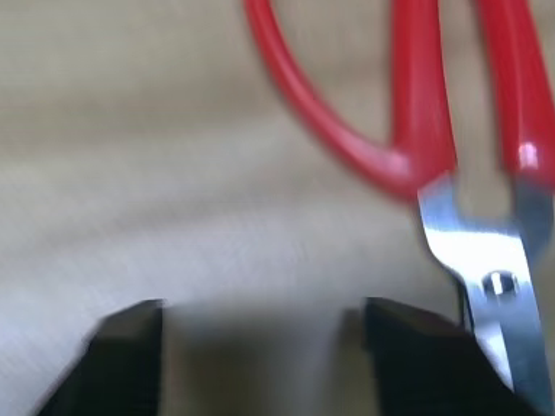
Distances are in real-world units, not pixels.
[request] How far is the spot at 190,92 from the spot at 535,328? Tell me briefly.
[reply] Best guess: 8 cm.
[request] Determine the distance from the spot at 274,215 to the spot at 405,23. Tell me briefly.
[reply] Somewhere around 5 cm.
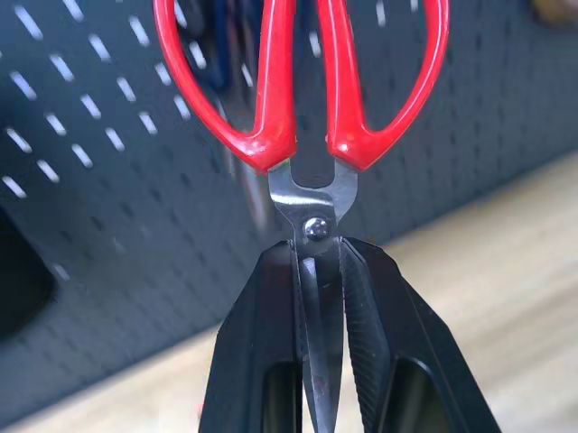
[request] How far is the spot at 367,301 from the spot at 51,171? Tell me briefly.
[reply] Best guess: 22 cm.
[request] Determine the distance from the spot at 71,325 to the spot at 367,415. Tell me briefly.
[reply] Somewhere around 31 cm.
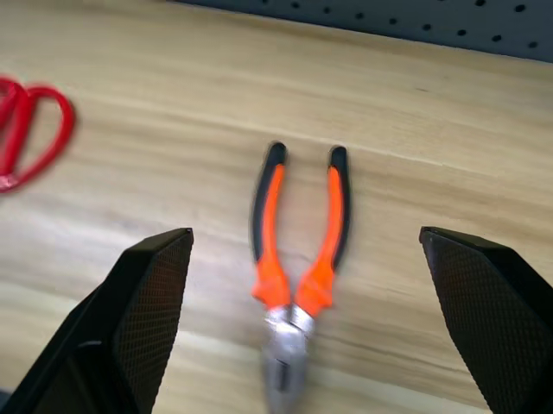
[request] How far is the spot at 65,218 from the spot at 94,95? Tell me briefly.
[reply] Best guess: 9 cm.
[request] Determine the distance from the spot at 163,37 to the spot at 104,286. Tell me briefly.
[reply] Somewhere around 25 cm.
